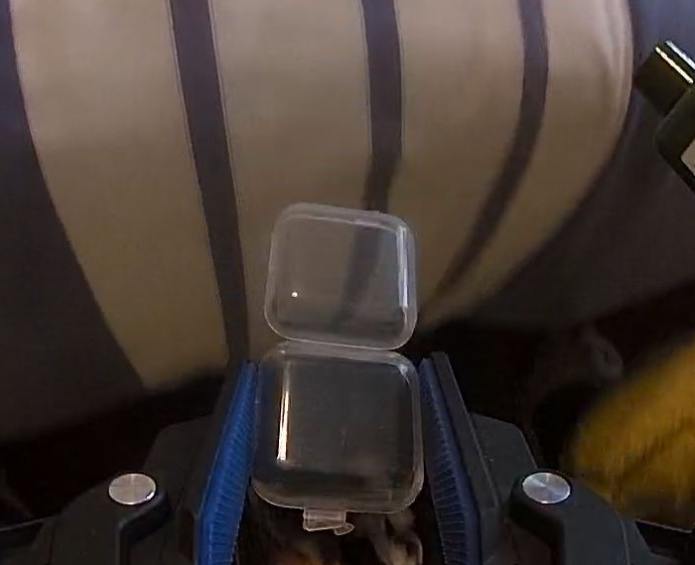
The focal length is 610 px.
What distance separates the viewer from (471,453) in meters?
0.088

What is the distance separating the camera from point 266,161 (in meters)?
0.175

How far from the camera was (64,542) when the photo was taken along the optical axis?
63mm

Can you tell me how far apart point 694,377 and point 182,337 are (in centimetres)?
36.7

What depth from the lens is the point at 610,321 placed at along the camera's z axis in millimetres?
624

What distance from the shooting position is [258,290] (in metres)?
0.225

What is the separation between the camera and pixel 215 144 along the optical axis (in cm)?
16.5

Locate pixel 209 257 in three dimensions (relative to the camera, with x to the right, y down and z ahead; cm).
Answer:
(-4.5, -0.8, 19.9)

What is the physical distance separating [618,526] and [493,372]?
1.862ft

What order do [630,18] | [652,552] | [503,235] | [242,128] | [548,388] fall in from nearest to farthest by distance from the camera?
[652,552], [242,128], [630,18], [503,235], [548,388]

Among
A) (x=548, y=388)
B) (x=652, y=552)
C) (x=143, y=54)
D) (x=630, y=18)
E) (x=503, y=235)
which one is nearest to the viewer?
(x=652, y=552)

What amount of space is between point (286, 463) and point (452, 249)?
0.155 metres

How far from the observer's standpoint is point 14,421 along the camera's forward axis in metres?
0.269

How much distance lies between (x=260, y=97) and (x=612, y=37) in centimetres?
12.6

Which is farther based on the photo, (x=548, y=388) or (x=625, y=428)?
(x=548, y=388)

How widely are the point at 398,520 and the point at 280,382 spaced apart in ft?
1.503

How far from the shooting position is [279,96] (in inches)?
6.43

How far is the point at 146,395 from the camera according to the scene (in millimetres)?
300

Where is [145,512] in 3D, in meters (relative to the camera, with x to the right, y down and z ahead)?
(-0.026, 0.030, 0.072)

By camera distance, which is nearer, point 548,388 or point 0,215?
point 0,215

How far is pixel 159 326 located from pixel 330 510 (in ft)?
0.427

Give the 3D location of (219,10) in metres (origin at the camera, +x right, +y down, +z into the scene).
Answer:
(-0.034, -0.071, 0.146)

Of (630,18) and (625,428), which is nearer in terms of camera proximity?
(630,18)
